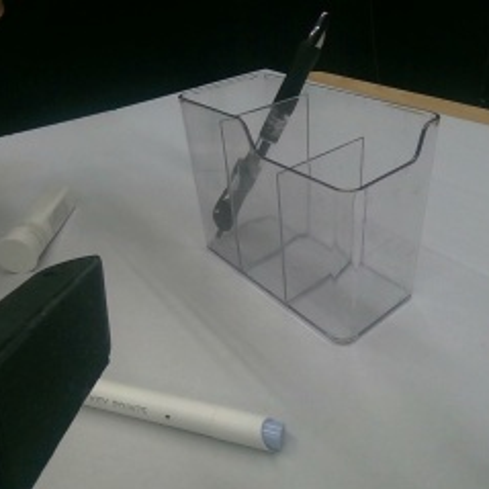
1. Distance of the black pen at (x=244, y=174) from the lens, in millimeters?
221 millimeters.
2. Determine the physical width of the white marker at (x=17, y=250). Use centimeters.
2.1 centimeters.
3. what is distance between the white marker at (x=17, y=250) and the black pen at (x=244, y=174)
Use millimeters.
166 millimeters.
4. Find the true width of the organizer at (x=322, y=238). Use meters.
0.129 meters.
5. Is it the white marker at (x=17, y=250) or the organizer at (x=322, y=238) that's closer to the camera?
The organizer.
